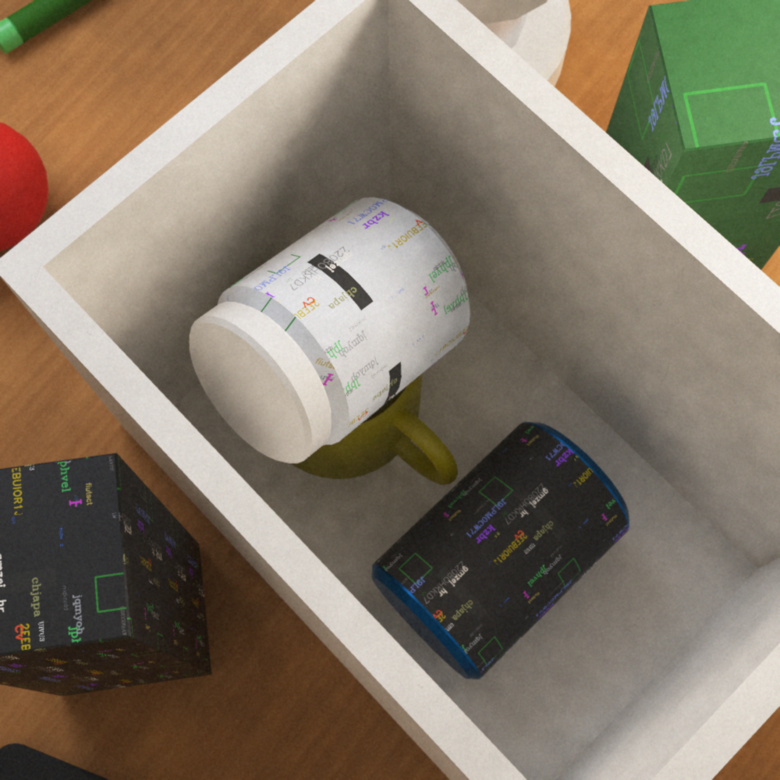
the depth at the can near [502, 547]?
Answer:
0.559 meters
From where this photo was taken, how far away is the jar near [331, 328]?
Answer:
0.479 meters
What's the camera depth reading for the box near [95, 581]?
Answer:
0.433 meters
Now determine: the spot at [530, 354] or the spot at [449, 149], which is farther from the camera?
Answer:
the spot at [530, 354]
Please tell me whether the spot at [455, 721] or the spot at [370, 195] is farther from the camera.
Answer:
the spot at [370, 195]
